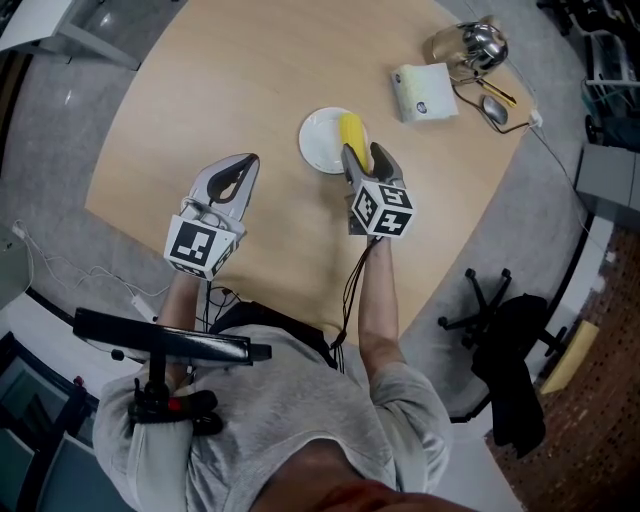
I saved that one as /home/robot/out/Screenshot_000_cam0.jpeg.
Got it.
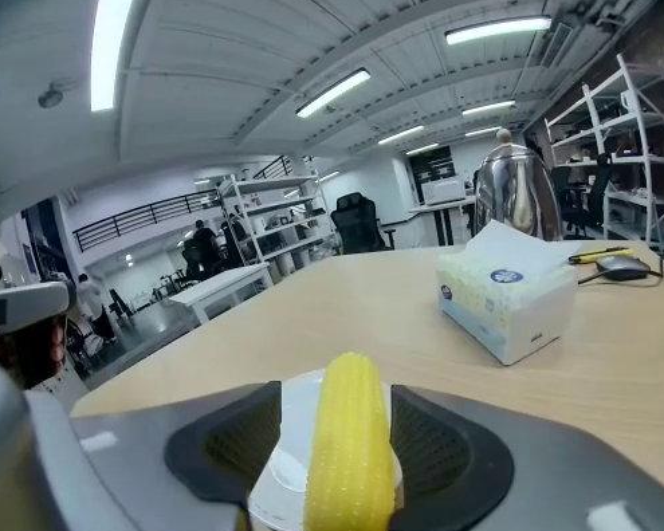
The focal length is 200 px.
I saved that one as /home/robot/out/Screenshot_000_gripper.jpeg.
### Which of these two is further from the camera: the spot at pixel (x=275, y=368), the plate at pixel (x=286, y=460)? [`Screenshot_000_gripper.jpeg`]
the spot at pixel (x=275, y=368)

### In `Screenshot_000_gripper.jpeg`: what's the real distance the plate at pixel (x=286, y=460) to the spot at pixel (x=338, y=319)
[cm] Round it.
25cm

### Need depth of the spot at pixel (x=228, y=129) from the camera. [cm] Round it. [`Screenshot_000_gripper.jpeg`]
293cm

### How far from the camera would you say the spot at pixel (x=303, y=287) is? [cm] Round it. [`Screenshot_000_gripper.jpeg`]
58cm

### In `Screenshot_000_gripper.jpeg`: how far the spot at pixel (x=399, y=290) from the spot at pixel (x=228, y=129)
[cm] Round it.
395cm

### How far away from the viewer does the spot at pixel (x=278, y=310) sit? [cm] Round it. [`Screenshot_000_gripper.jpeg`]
47cm

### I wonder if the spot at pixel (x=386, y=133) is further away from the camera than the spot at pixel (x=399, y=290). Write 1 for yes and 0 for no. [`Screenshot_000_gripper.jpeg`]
1

